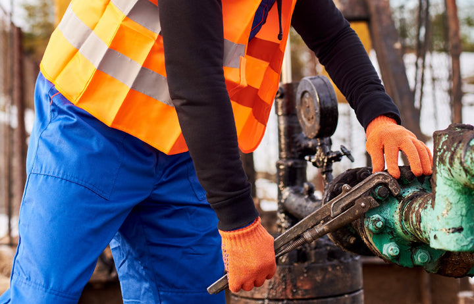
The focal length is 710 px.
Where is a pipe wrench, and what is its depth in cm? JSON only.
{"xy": [328, 218], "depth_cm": 161.4}
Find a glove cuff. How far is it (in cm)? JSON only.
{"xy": [243, 233], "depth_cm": 143.8}
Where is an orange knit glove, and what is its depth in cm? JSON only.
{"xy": [248, 256], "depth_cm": 145.1}
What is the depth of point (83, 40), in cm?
155.6
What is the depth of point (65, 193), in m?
1.483
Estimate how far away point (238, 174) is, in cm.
142.1
